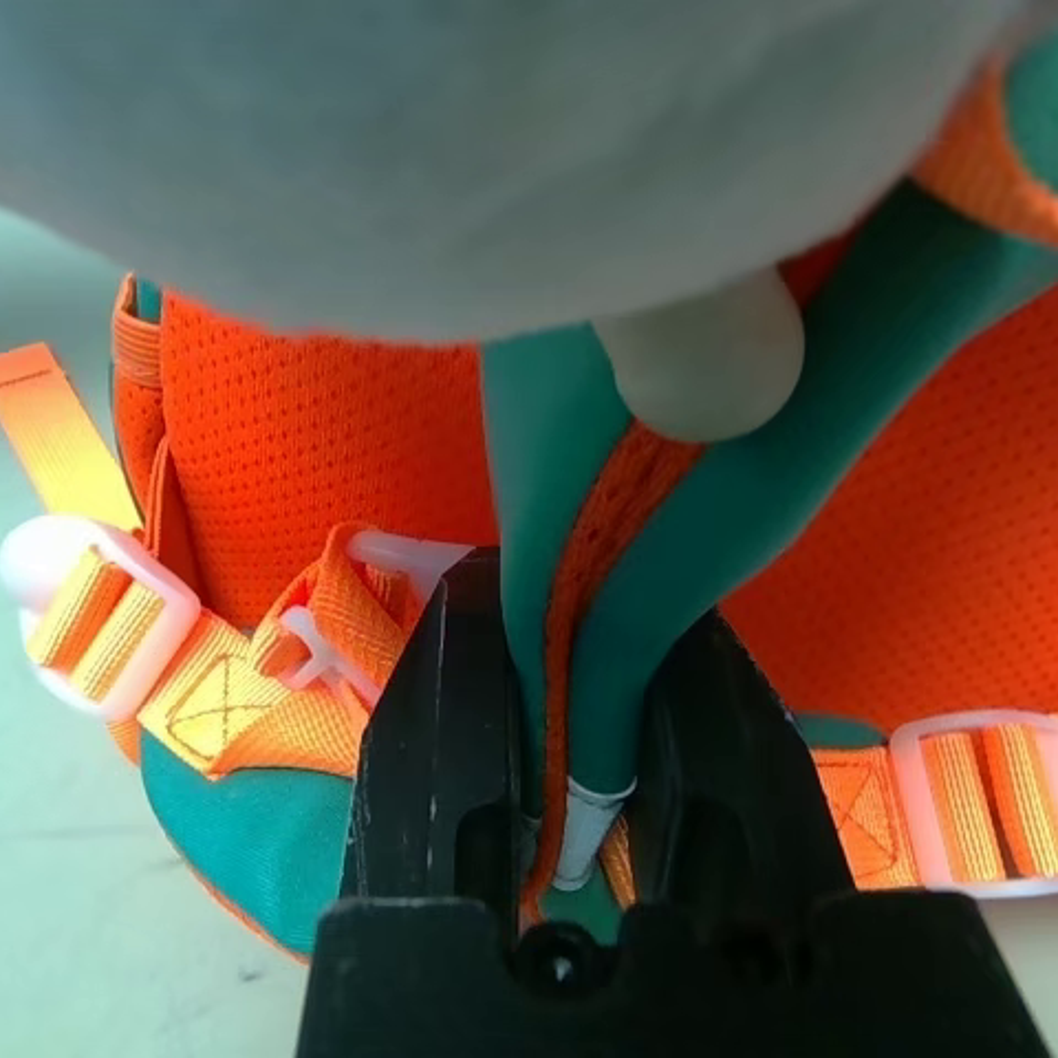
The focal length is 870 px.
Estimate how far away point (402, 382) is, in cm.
13.3
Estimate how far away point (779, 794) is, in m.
0.08
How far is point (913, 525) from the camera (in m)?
0.12
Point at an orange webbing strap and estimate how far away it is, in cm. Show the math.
Pixel: (54, 439)
Edges: (23, 463), (93, 424)
Span in pixels = √((93 - 23)² + (463 - 424)²) = 80 px
Physical span ≈ 2.5 cm
Depth = focal length × physical span / span in pixels = 870 × 2.5 / 80 = 27.2 cm
